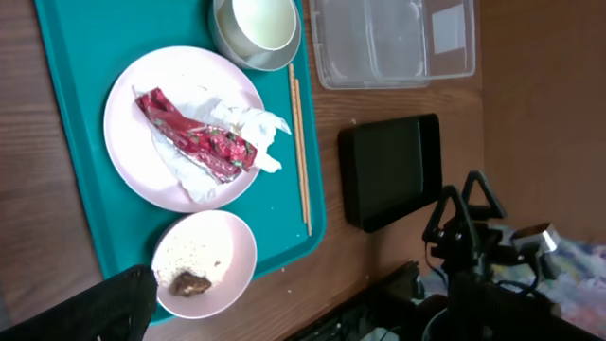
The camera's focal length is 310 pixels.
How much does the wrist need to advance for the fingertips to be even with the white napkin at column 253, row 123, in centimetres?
Around 27.9cm to go.
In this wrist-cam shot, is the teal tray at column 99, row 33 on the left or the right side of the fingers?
left
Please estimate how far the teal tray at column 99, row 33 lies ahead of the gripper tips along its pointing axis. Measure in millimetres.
261mm or so.
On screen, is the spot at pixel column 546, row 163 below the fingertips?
No.
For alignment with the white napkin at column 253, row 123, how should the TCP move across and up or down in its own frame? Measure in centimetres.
Move 5.9cm to the left and 3.7cm down.
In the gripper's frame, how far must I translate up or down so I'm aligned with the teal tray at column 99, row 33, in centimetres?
It's 6.2cm up in the gripper's frame.
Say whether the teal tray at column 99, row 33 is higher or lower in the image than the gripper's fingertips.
The teal tray at column 99, row 33 is higher in the image.
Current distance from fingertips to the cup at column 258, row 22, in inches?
Looks like 11.7in.
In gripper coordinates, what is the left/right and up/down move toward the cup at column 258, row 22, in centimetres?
It's 4.8cm to the left and 7.1cm up.
